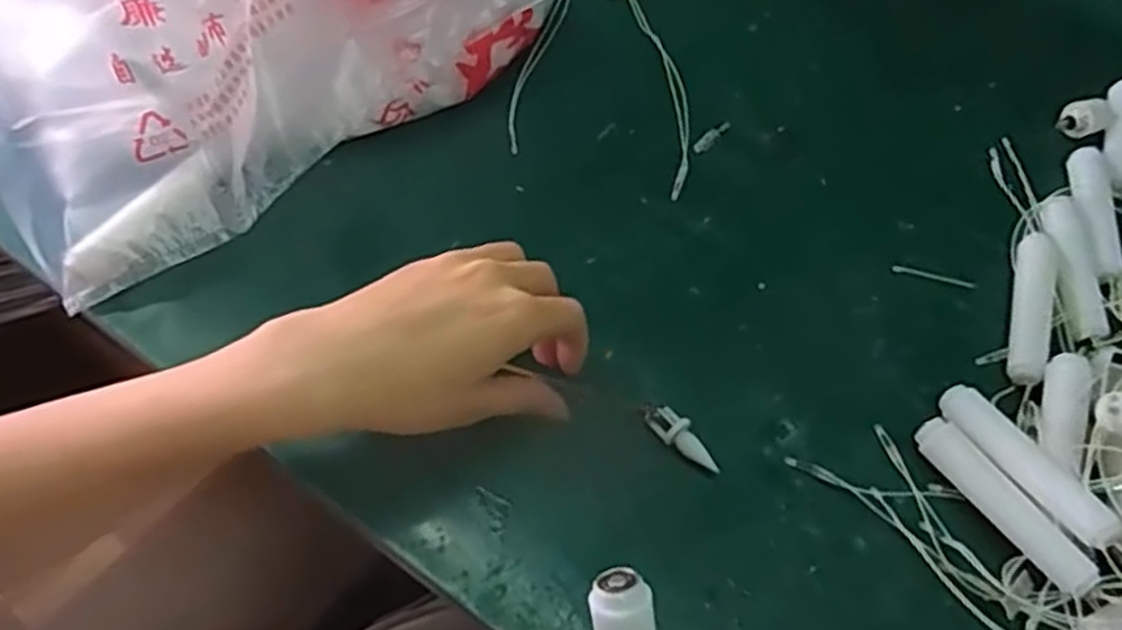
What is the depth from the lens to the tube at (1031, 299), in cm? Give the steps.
Opposite edges: (1038, 232), (1026, 385)
Actual size parallel to the image plane ≈ 7.9 cm
Apparent size = √((1038 - 1026)² + (385 - 232)²) = 153 px
Focal length ≈ 830 px
Distance = focal length × actual size / apparent size = 830 × 7.9 / 153 = 42.9 cm
